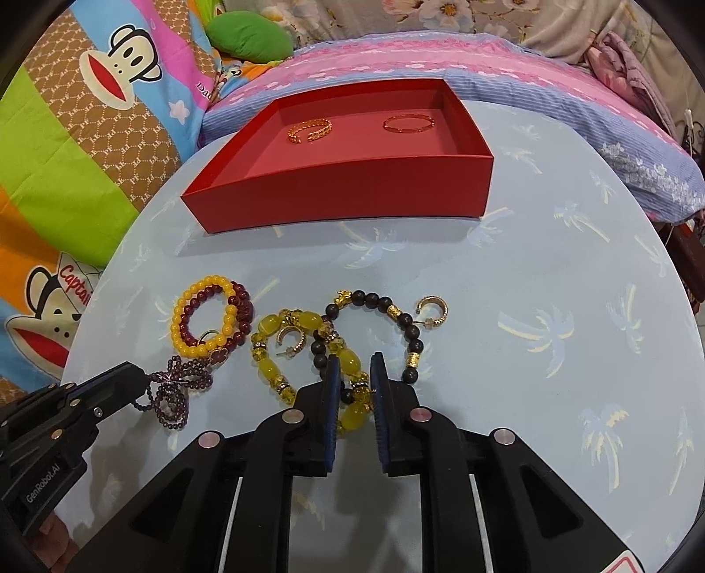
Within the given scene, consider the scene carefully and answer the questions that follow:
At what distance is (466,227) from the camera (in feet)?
0.571

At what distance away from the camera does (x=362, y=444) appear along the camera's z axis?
117 millimetres

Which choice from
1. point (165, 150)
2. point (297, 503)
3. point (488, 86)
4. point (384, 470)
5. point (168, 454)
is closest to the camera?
point (384, 470)

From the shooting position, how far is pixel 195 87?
1.290 feet

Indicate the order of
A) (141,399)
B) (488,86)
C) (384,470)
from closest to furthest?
(384,470)
(141,399)
(488,86)

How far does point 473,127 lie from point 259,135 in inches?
10.09

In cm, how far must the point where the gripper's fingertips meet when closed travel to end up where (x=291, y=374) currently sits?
3.8

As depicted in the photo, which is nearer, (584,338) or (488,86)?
(584,338)

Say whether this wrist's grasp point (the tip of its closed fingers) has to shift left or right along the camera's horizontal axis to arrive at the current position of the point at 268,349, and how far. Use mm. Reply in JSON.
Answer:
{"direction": "left", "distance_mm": 51}

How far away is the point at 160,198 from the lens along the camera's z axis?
0.317 meters

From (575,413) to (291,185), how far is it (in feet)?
0.726

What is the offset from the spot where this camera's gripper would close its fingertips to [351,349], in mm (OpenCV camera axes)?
(-2, -8, 15)

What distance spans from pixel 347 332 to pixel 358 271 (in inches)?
1.62

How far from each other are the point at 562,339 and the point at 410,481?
0.112m

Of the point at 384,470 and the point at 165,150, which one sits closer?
the point at 384,470

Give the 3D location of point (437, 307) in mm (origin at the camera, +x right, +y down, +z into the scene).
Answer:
(47, 6, 148)

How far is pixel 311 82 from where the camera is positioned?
1.248 ft

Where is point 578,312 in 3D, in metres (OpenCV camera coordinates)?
(0.137, 0.009, 0.125)

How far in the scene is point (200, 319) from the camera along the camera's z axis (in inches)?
6.95

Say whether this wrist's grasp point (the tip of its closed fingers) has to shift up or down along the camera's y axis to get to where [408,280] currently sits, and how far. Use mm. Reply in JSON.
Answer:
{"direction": "up", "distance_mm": 46}

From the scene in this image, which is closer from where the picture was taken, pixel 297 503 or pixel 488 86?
pixel 297 503

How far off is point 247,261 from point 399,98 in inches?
11.50

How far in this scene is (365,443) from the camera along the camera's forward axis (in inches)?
4.61

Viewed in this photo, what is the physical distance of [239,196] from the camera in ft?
0.604

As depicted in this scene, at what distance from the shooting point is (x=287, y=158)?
27.6cm

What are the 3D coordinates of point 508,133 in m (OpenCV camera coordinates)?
(0.182, -0.192, 0.240)

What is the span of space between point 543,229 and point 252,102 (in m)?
0.517
